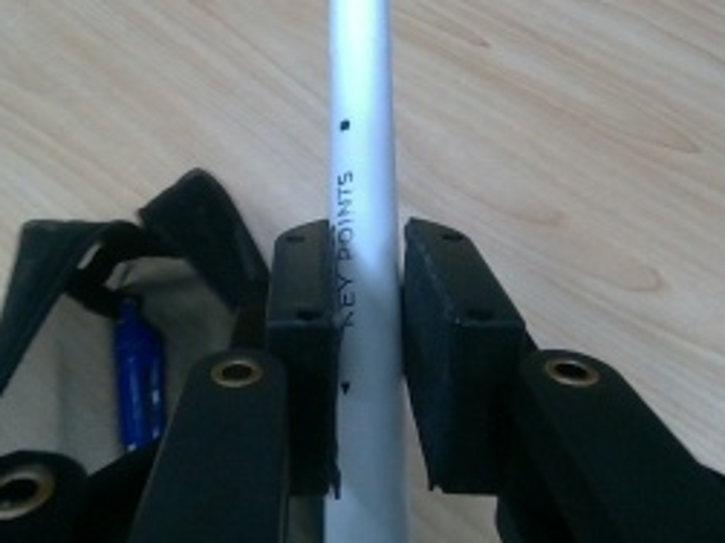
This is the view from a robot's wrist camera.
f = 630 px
distance the surface at (171, 443) and the surface at (105, 18)
Answer in centimetres. A rough figure will do. Reply in plain English.
Answer:
The real-world distance between the surface at (171, 443) and the surface at (105, 18) is approximately 30 centimeters.
So how far away from us is the surface at (397, 290) in this picture? Answer in centimetres. A rough figure will do. Reply in plain English.
Answer:
The surface at (397, 290) is at a depth of 10 centimeters.
What's the z-distance of the surface at (587, 220) from the camera? Answer in centimetres. A rough figure will do. Reply in plain English.
Answer:
The surface at (587, 220) is at a depth of 25 centimeters.
